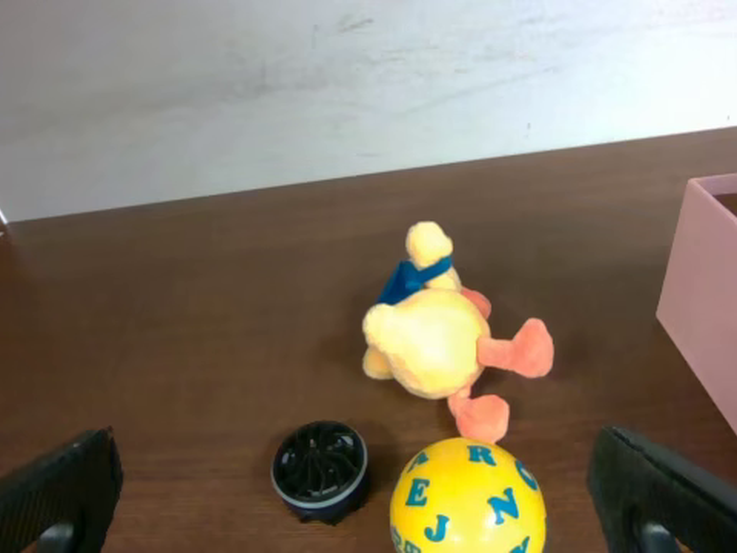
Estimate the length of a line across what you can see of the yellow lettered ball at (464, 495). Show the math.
Real size ≈ 6.4 cm
Opposite edges: (393, 495), (541, 495)
Size in pixels = 541 - 393 = 148 px
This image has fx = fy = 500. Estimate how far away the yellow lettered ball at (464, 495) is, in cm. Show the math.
Distance = focal length × real size / size in pixels = 500 × 6.4 / 148 = 21.6 cm
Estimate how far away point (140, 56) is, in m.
0.559
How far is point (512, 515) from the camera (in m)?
0.204
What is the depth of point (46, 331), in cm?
44.9
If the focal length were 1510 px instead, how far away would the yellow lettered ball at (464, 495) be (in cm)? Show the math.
Distance = focal length × real size / size in pixels = 1510 × 6.4 / 148 = 65.3 cm
